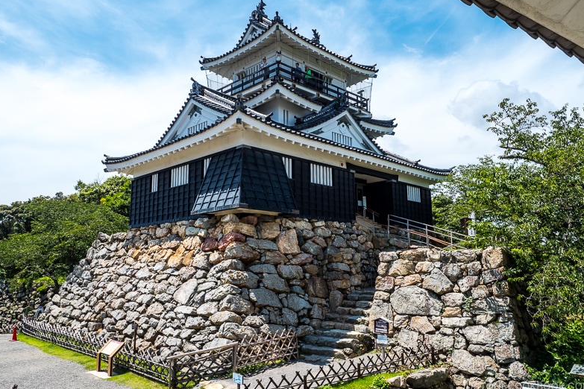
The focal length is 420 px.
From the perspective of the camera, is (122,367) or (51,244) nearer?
(122,367)

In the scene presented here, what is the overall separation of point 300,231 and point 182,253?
4.17 m

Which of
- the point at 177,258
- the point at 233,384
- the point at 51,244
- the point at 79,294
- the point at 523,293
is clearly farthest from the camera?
the point at 51,244

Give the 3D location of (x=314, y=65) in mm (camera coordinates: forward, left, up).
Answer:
(23240, -1248, 7192)

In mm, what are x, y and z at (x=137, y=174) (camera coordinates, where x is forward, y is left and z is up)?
(18611, 6901, 919)

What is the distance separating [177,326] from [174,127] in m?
9.51

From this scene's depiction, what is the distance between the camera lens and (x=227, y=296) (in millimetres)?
11977

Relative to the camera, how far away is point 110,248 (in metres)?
18.5

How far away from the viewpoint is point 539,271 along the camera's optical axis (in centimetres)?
1029

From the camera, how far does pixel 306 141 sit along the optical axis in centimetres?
1459

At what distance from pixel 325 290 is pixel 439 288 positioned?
398 centimetres

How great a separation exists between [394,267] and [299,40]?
13.6m

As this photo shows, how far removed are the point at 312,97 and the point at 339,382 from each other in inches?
617

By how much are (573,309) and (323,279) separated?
7257mm

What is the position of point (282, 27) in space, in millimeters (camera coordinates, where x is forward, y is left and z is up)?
(20587, 482, 8253)

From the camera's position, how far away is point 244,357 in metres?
10.6

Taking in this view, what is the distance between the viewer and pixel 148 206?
1745cm

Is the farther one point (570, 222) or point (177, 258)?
point (177, 258)

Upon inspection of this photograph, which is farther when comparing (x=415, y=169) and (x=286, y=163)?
(x=415, y=169)

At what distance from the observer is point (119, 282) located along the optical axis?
53.2 feet

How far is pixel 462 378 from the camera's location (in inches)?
417

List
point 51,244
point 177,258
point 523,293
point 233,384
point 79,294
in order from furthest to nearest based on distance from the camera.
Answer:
point 51,244
point 79,294
point 177,258
point 523,293
point 233,384

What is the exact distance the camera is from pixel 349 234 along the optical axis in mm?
15855
